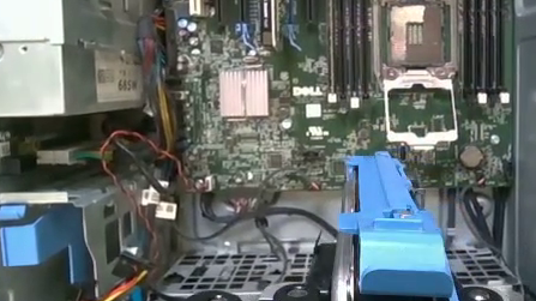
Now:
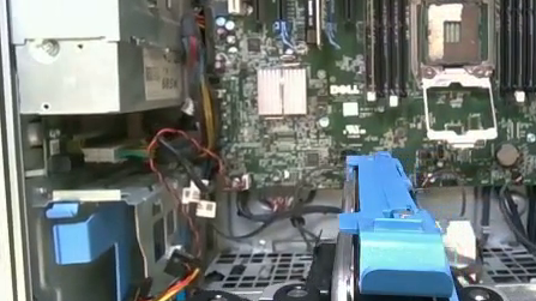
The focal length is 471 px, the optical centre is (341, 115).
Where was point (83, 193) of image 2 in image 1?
[31, 195]
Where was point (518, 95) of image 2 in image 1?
[480, 96]
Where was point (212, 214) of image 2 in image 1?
[173, 215]
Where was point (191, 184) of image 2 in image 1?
[149, 185]
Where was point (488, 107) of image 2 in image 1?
[450, 108]
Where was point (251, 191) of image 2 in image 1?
[215, 192]
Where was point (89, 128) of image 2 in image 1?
[42, 130]
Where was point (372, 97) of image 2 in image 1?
[333, 99]
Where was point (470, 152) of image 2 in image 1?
[434, 154]
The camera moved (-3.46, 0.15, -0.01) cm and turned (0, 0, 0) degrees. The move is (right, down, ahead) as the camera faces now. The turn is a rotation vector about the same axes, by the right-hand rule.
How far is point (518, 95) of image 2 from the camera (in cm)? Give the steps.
Same point in image 1: (480, 96)
Lens distortion: small
With the camera's turn undone = (480, 96) rotated by (0, 0, 0) degrees = (480, 96)
Disparity in x = 480 - 518 = -38 px
Pixels from centre = 480 - 341 = 139 px
Depth = (focal length * move right - pixels from centre * move ahead) / disparity = (471 * (-3.46) - 139 * (-0.01)) / (-38) = (-1629.66 - (-1.39)) / (-38) = -1628.27 / (-38) = 42.8 cm
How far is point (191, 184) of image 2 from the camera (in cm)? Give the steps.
Same point in image 1: (149, 185)
Lens distortion: small
With the camera's turn undone = (149, 185) rotated by (0, 0, 0) degrees = (149, 185)
Disparity in x = 149 - 191 = -42 px
Pixels from centre = 149 - 341 = -192 px
Depth = (focal length * move right - pixels from centre * move ahead) / disparity = (471 * (-3.46) - (-192) * (-0.01)) / (-42) = (-1629.66 - 1.92) / (-42) = -1631.58 / (-42) = 38.8 cm
